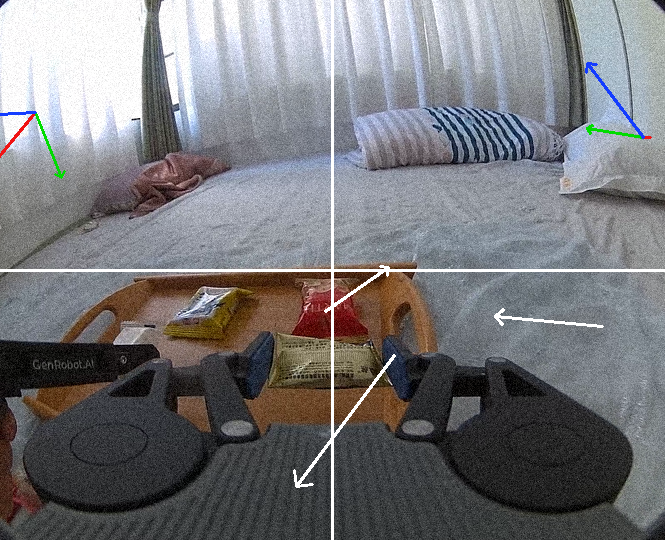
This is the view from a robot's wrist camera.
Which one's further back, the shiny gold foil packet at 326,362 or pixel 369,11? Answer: pixel 369,11
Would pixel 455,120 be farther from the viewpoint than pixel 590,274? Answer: Yes.
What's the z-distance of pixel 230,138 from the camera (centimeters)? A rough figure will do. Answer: 152
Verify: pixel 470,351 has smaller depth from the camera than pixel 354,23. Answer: Yes.
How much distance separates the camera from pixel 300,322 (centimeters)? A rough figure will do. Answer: 24
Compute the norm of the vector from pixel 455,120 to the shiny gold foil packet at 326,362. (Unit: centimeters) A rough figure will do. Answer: 120
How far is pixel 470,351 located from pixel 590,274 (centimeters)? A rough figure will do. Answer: 23
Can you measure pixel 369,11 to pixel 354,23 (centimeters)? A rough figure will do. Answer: 11
